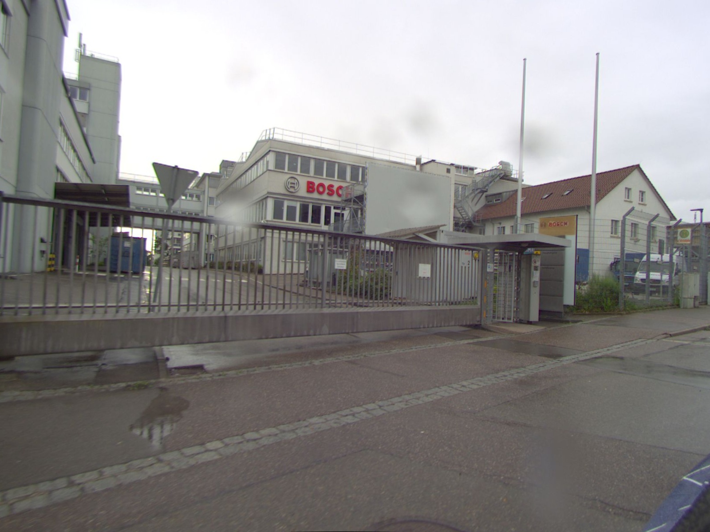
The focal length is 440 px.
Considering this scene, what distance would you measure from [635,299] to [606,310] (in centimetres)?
151

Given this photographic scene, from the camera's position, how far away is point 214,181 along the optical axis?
78.3 metres

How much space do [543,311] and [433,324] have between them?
5.37m

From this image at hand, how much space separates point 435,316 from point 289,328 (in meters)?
4.11

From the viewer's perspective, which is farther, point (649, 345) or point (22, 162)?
point (22, 162)

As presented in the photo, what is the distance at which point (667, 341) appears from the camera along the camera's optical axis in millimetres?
9817

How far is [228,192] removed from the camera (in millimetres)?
57908

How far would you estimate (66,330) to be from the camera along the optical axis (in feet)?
19.4

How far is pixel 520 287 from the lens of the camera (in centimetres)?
1351

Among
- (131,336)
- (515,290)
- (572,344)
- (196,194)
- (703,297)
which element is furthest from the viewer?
(196,194)

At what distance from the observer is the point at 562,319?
1334cm

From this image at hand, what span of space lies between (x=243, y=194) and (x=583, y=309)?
131ft

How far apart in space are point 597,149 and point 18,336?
17713mm

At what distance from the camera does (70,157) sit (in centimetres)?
3630

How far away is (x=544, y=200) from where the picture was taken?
44.1 meters

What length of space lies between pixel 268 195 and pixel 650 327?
33251 mm

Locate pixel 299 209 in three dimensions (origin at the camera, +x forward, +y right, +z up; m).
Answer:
(47.21, -6.01, 5.89)

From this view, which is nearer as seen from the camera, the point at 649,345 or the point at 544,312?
the point at 649,345

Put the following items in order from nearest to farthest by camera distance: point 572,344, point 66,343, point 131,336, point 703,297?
1. point 66,343
2. point 131,336
3. point 572,344
4. point 703,297

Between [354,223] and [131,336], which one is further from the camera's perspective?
[354,223]

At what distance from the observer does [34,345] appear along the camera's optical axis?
5.69m

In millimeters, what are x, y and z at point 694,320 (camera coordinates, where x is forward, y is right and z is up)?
(13587, 10247, -1587)

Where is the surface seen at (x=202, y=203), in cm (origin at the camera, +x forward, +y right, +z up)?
(7784, -2726, 1077)
